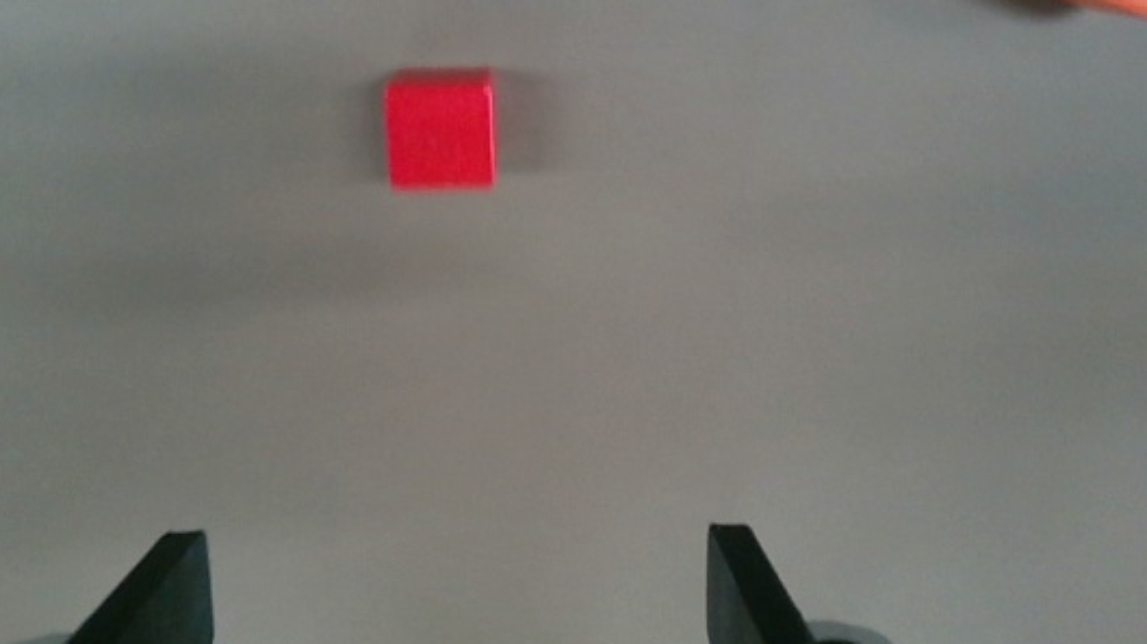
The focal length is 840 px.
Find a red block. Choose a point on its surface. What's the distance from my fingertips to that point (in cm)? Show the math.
Where the fingertips would meet: at (463, 544), depth ≈ 16.4 cm
Red block: at (439, 109), depth ≈ 37.8 cm
Forward = object depth − fingertip depth = 37.8 − 16.4 = 21.4 cm
Right of the fingertips ≈ -2.4 cm
Down from the fingertips ≈ -11.5 cm
Distance = √(forward² + right² + down²) = √(21.4² + (-2.4)² + (-11.5)²) = 24.4 cm
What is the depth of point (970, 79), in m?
0.420
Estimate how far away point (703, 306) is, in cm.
46.2
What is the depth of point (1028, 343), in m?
0.470
